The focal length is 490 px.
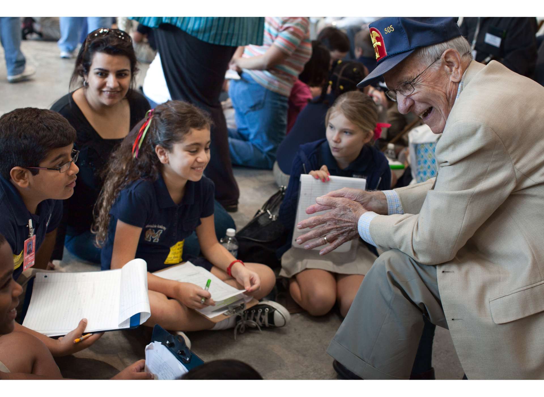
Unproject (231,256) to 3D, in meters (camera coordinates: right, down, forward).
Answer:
(-0.18, 0.26, 2.19)

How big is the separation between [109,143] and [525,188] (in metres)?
1.76

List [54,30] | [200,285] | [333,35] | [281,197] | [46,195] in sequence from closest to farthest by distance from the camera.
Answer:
[46,195], [200,285], [281,197], [333,35], [54,30]

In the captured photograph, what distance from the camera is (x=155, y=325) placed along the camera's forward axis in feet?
4.98

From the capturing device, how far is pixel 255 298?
83.9 inches

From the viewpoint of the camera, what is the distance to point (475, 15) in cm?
230

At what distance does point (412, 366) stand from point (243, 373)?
3.08 ft

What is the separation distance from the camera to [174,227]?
2.07 m

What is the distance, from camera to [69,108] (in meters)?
2.23

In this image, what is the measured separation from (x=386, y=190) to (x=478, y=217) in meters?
0.68

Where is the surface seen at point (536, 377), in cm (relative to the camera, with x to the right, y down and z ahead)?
(76, 51, 142)

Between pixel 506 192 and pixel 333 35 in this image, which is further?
pixel 333 35

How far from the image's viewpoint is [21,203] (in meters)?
1.62

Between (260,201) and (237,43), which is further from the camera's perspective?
(260,201)

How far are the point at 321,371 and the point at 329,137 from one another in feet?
3.68

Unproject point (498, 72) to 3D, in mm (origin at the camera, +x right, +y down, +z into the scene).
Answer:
(685, -382, 1487)

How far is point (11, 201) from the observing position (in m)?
1.60

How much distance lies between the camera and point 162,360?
4.50 feet

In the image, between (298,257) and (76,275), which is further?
(298,257)

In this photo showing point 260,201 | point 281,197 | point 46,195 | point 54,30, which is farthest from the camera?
point 54,30

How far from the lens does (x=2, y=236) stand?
1.24m

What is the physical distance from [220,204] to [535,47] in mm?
3321

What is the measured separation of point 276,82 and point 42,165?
2.38 meters
